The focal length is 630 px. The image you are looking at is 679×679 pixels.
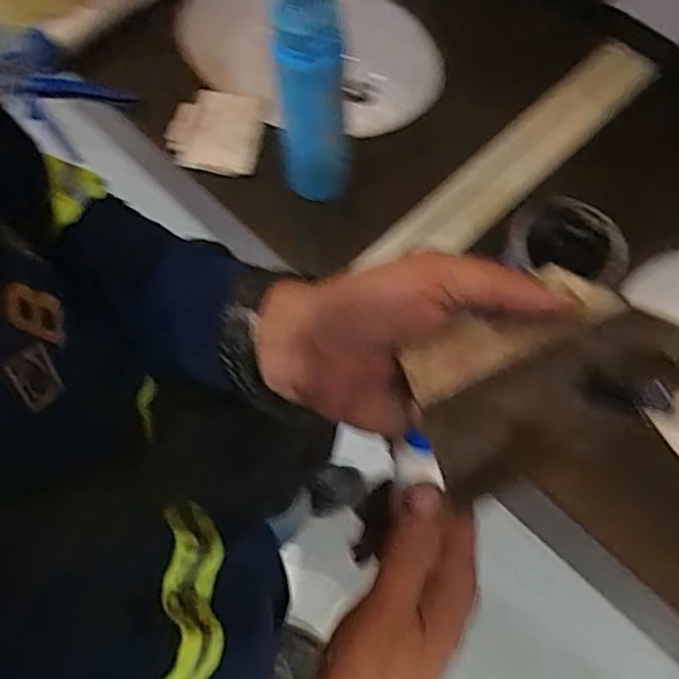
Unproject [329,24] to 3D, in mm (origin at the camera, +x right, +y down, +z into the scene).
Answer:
(-9, -297, 594)

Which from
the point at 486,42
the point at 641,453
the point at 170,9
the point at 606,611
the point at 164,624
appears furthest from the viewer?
the point at 606,611

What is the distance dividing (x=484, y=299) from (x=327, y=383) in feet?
0.27

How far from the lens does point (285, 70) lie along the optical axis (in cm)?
63.6

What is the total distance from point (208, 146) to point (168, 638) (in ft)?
2.18

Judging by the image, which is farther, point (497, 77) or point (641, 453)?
point (497, 77)

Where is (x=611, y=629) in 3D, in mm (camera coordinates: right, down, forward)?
(567, 604, 1312)

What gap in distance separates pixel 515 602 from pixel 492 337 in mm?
1299

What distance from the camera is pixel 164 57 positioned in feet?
2.94

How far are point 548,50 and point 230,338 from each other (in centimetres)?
105.3

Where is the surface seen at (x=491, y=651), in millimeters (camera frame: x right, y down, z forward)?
(331, 678, 1380)

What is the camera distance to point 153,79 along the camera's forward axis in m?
0.88

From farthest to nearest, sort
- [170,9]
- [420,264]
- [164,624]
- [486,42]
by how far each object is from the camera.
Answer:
[486,42] → [170,9] → [164,624] → [420,264]

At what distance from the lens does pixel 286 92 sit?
2.193 ft

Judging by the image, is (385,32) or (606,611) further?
(606,611)

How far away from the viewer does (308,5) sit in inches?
23.43

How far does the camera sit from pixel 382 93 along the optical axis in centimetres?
115.3

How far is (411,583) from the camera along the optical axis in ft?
0.89

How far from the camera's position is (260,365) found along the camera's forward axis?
0.31m

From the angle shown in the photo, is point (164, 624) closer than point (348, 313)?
No

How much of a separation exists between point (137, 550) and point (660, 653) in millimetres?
733

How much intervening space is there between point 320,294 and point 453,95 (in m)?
1.16

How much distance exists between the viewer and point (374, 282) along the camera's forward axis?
0.883 feet
